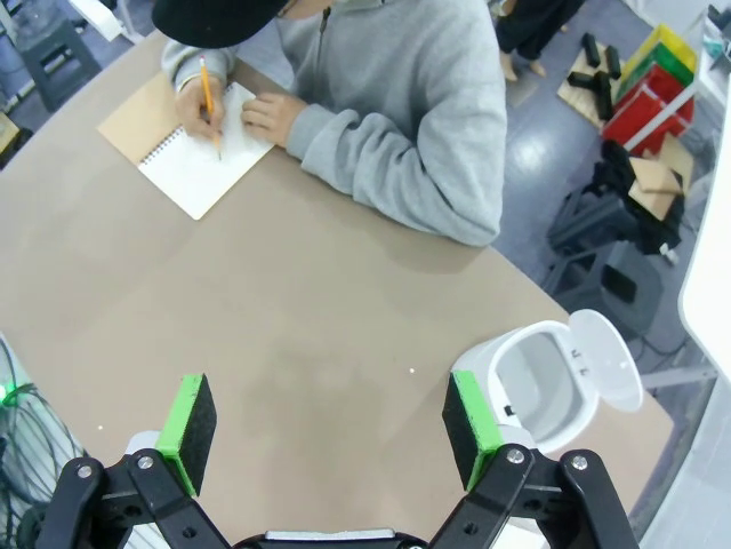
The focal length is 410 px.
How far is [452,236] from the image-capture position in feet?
1.793

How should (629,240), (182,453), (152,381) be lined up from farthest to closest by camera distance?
1. (629,240)
2. (152,381)
3. (182,453)

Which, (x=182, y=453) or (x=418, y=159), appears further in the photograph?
(x=418, y=159)

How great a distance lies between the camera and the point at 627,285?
1.152 m

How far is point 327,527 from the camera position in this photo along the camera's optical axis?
45.7cm

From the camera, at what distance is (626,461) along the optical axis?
0.517 metres

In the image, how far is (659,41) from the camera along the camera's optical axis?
5.148ft

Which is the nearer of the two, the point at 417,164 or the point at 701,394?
the point at 417,164

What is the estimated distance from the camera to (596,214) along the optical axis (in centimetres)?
131.6

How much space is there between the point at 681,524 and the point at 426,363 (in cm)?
158.2

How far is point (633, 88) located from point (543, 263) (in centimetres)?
105.7

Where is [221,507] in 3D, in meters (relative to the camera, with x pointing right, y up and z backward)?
(-0.182, -0.280, -0.448)

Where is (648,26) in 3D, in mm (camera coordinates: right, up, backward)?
(2253, 2046, -2281)

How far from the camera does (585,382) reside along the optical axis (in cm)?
40.8

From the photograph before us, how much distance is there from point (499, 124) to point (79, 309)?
614 millimetres

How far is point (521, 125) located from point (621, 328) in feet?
3.563

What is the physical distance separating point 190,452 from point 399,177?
459 mm

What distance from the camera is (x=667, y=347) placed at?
1.569 metres

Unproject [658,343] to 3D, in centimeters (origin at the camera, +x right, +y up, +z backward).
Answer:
(134.8, -27.5, -156.6)

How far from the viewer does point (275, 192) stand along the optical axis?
56.2 cm

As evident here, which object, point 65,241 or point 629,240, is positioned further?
point 629,240

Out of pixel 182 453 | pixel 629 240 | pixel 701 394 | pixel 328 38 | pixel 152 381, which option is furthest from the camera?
pixel 701 394

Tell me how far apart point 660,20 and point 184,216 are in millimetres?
3682
